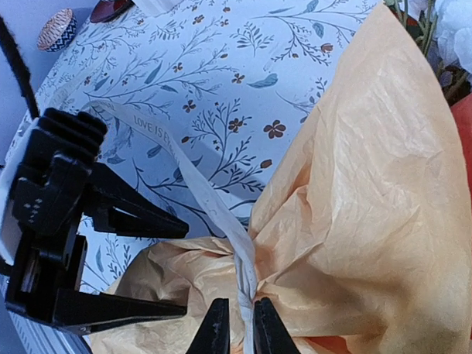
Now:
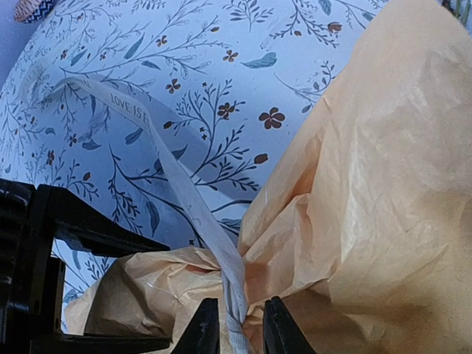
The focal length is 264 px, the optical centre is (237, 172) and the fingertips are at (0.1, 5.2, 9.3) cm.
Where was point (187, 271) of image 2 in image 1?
[204, 256]
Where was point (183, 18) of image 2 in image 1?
[196, 47]
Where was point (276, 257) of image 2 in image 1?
[281, 239]
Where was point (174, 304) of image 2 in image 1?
[190, 286]
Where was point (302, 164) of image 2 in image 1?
[300, 161]
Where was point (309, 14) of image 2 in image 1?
[304, 38]
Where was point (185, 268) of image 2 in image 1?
[202, 254]
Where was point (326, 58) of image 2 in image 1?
[320, 75]
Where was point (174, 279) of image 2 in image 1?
[191, 264]
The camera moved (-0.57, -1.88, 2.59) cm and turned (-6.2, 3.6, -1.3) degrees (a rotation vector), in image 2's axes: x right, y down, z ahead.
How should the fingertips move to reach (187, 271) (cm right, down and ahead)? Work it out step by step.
Match in image 1: (204, 256)
Lens distortion: small
Corrected for the turn = (204, 256) rotated by (6.2, -3.6, 1.3) degrees = (187, 225)
Parallax in y = 225 - 271 = -46 px
Pixels from centre = 225 - 172 = 53 px
Depth = (focal length * move down - pixels from centre * move ahead) / parallax = (264 * (-1.88) - 53 * 2.59) / (-46) = (-496.32 - 137.27) / (-46) = -633.59 / (-46) = 13.8 cm
Right of the camera: about -2.8 cm
Down from the camera: about 5.5 cm
From the fingertips = (right, down, depth) - fingertips = (-2.8, 5.5, 13.8) - (0.1, 5.2, 9.3) = (-2.9, 0.3, 4.5) cm
Between the fingers? no
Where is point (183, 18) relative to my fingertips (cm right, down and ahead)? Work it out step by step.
Match in image 1: (196, 47)
Lens distortion: too large to triangulate
Depth by eye: about 22.9 cm
Right of the camera: about -5.4 cm
Down from the camera: about -15.4 cm
From the fingertips = (right, down, depth) - fingertips = (-5.4, -15.4, 22.9) - (0.1, 5.2, 9.3) = (-5.5, -20.6, 13.6) cm
Between the fingers? no
